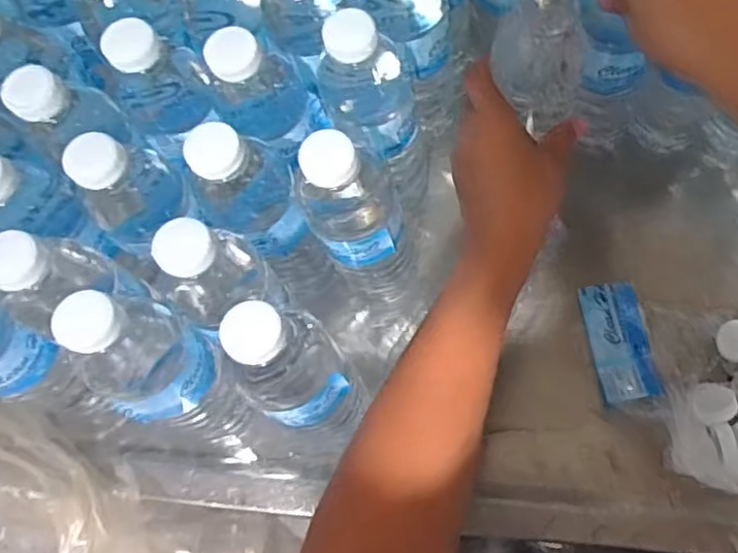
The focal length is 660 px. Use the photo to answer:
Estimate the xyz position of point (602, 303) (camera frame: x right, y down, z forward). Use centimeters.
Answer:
(18.9, 2.2, 51.5)

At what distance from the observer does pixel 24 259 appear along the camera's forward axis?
0.38 meters

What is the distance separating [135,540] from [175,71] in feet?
1.07

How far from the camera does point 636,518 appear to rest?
46.0 centimetres

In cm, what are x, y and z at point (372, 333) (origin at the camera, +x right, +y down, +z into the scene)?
(0.4, 4.7, 55.1)

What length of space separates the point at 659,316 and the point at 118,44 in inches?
16.76

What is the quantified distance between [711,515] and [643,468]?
55mm

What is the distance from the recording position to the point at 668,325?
0.50 meters

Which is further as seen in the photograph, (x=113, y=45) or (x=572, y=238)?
(x=572, y=238)

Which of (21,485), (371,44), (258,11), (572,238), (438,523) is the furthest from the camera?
(572,238)

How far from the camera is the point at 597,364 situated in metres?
0.50

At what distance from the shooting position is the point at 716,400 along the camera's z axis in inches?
18.15

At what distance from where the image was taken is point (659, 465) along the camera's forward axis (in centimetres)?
47.1

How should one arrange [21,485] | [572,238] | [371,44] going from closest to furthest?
[371,44], [21,485], [572,238]

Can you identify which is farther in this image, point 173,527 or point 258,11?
point 173,527

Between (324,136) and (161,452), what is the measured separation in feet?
0.98

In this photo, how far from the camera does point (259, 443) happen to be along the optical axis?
1.700 ft

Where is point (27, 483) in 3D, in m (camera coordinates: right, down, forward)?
(-0.237, 0.146, 0.509)

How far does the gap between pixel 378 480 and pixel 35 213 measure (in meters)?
0.26

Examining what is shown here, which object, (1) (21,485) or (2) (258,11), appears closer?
(2) (258,11)

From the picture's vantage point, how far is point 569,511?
1.517 ft

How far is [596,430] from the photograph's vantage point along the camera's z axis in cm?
48.7

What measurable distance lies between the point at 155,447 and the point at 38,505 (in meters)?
0.08
